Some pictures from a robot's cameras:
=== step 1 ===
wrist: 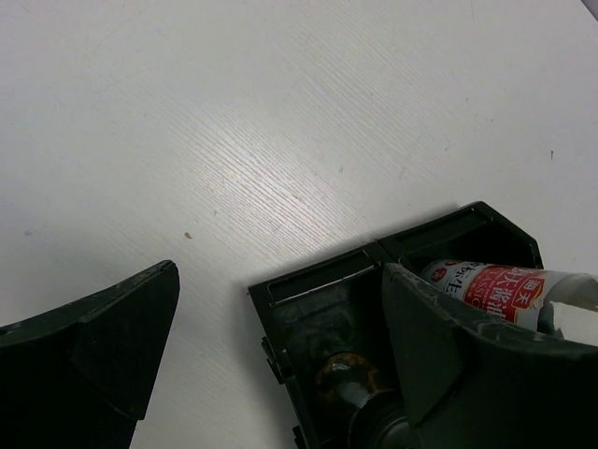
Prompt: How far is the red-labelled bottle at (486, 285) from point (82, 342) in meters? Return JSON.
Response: {"value_m": 0.258}

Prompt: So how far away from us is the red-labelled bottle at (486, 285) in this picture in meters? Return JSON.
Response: {"value_m": 0.261}

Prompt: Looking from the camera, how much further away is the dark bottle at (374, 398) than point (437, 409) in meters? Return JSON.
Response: {"value_m": 0.173}

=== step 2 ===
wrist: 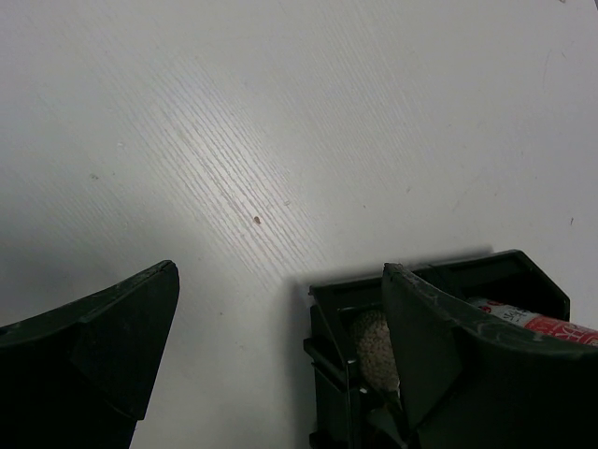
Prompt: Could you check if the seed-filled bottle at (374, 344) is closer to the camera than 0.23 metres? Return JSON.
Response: {"value": false}

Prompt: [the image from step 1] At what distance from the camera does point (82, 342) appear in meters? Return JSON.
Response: {"value_m": 0.082}

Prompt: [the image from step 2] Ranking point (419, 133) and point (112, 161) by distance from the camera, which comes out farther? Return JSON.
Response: {"value": "point (419, 133)"}

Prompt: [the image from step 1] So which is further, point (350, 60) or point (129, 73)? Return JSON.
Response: {"value": "point (350, 60)"}

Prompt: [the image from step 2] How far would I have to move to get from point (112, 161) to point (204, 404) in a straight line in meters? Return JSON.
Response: {"value_m": 0.198}

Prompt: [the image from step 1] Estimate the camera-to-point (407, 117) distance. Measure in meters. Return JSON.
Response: {"value_m": 0.367}

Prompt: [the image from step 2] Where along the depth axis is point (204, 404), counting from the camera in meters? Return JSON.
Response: {"value_m": 0.290}

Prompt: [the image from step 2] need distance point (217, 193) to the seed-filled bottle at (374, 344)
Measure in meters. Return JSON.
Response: {"value_m": 0.170}

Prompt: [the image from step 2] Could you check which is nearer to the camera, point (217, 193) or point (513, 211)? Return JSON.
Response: {"value": "point (217, 193)"}

